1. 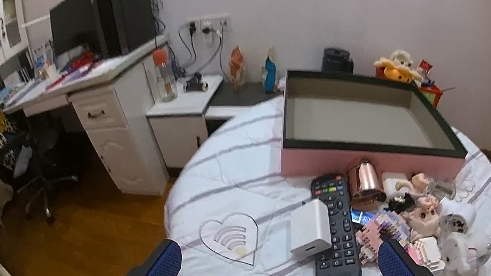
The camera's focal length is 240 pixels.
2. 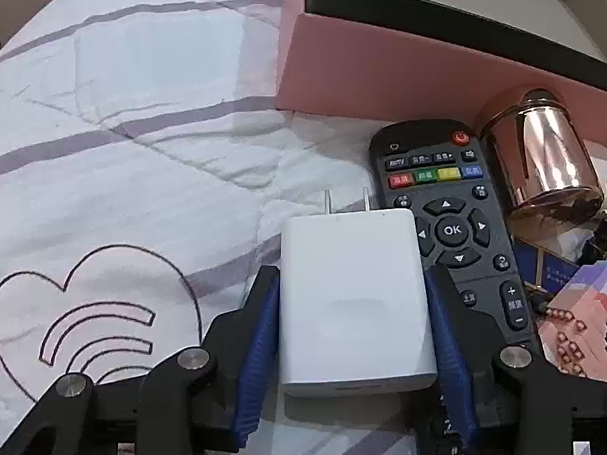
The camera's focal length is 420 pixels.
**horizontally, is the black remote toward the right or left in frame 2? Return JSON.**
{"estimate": "right"}

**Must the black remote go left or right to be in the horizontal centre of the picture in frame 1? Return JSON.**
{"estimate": "left"}

